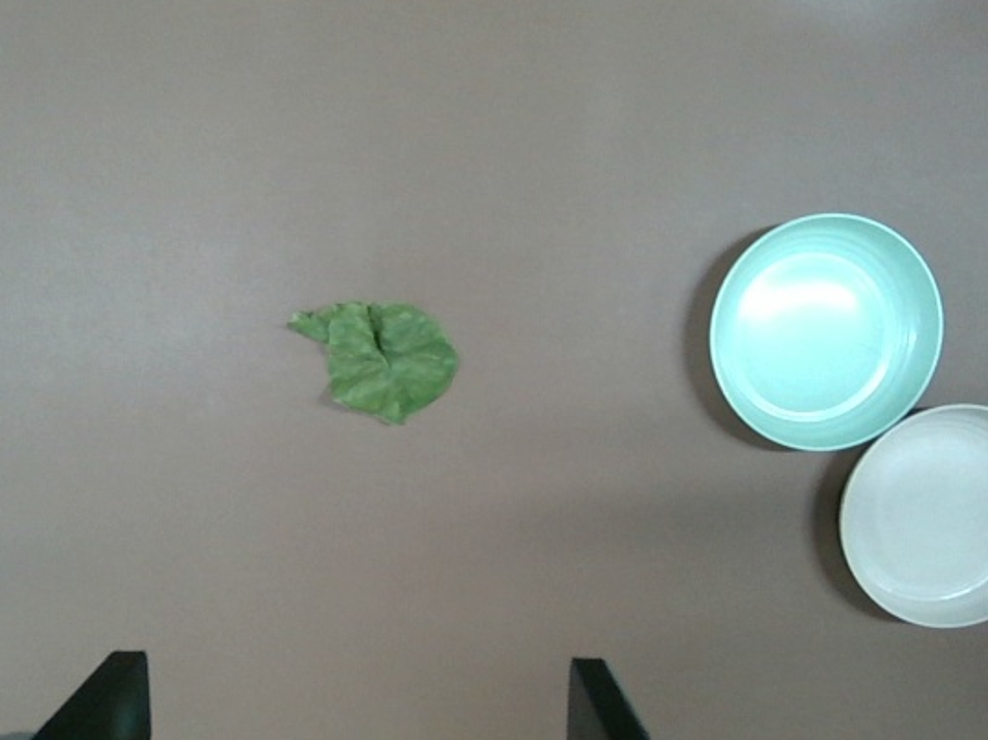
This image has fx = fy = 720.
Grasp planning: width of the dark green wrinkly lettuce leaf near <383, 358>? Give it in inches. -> My estimate is 4 in.
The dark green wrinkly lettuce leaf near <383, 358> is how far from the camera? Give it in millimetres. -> The depth is 605 mm.
